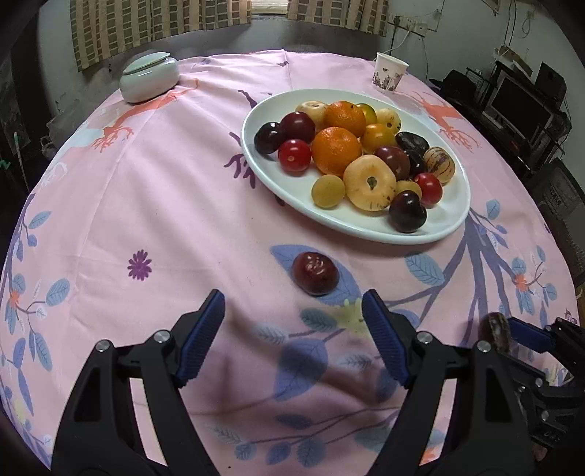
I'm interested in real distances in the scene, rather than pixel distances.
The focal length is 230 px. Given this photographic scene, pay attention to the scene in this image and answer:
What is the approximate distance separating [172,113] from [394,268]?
36.4 centimetres

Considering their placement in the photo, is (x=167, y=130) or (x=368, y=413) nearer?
(x=368, y=413)

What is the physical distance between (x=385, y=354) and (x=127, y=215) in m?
0.230

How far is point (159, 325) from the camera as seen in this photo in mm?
128

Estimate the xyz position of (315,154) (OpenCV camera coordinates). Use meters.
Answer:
(0.020, -0.069, 0.192)

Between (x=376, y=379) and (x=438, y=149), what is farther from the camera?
(x=438, y=149)

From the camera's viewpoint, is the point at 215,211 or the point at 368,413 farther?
the point at 215,211

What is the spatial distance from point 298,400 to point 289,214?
14.3 centimetres

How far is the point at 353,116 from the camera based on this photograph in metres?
0.198

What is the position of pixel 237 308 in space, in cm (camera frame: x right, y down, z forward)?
(-3.6, 5.0, 14.0)

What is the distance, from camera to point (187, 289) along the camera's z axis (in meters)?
0.146

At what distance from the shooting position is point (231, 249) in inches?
6.56

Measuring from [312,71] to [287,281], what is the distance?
47.5 cm

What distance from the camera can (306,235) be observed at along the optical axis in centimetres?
17.9

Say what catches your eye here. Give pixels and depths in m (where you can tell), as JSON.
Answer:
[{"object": "lidded jar", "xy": [147, 78], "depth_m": 0.294}, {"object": "curtains", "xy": [153, 26]}, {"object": "tablecloth", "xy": [153, 190], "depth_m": 0.192}, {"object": "plate", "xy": [449, 219], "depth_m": 0.171}, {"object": "cup", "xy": [389, 71], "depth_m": 0.342}]

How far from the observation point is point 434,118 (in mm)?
333

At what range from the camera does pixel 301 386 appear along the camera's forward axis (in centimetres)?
11.4

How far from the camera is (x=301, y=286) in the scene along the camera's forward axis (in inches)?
5.85
